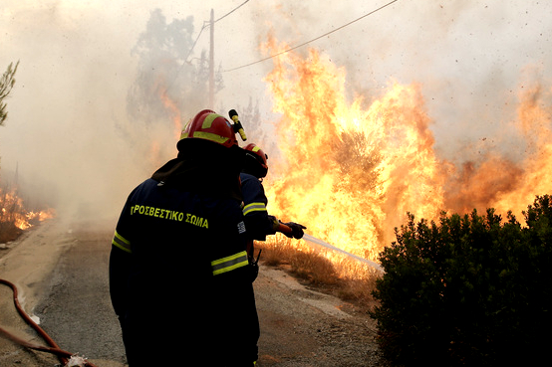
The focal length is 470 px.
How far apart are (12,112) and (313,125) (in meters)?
40.5

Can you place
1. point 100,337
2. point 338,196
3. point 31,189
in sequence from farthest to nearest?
point 31,189 > point 338,196 > point 100,337

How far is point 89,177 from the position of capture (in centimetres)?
3857

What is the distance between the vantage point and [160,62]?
126ft

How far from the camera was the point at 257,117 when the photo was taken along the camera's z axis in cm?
4884

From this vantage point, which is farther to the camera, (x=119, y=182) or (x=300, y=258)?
(x=119, y=182)

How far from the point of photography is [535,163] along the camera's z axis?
1393 centimetres

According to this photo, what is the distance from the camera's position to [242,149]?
2648 millimetres

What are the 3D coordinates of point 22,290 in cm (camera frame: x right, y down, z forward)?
(-438, 186, 782)

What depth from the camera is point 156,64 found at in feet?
126

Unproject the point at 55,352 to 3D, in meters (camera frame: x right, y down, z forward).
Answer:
(-2.30, 1.77, 4.75)

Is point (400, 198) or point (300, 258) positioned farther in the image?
point (400, 198)

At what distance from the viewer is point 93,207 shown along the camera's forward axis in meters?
29.7

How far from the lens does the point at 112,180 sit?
37.1 meters

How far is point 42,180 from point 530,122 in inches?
1383

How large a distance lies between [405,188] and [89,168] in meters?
30.6

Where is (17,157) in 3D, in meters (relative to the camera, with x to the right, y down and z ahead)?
(-23.11, -2.32, 40.55)

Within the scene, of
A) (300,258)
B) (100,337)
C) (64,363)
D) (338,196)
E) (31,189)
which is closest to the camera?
(64,363)

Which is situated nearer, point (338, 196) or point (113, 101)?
point (338, 196)

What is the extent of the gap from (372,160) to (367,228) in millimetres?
2273

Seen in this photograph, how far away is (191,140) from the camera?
2.32m

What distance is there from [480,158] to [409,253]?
12550 mm

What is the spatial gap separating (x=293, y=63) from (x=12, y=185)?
2652 centimetres
